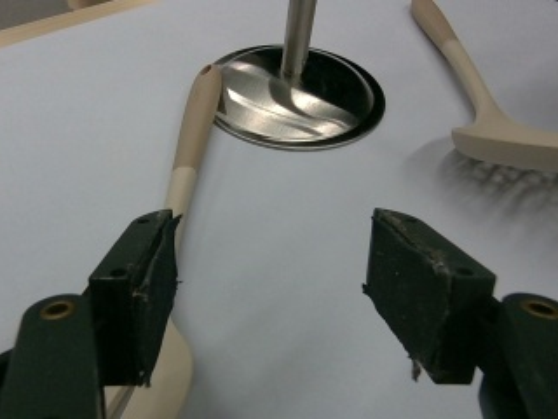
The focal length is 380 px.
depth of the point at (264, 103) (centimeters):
28.5
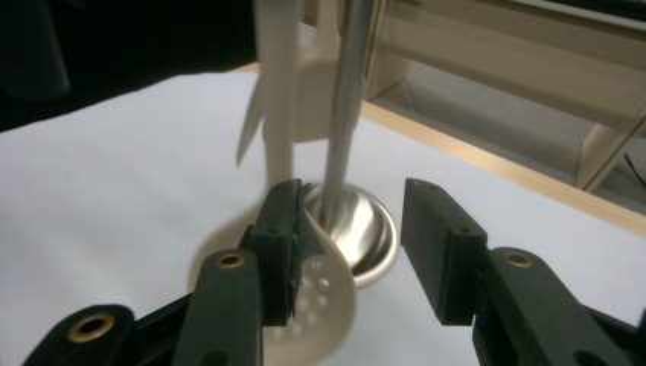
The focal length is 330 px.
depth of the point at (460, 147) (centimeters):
52.0
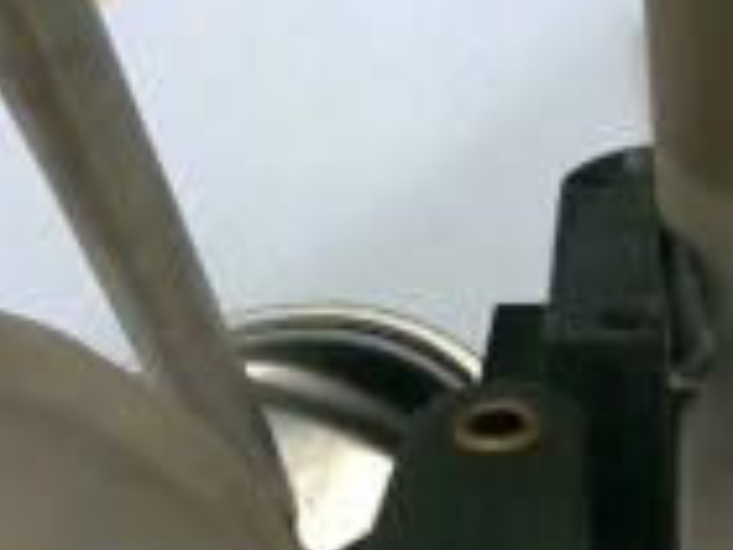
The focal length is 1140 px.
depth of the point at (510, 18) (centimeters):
44.3
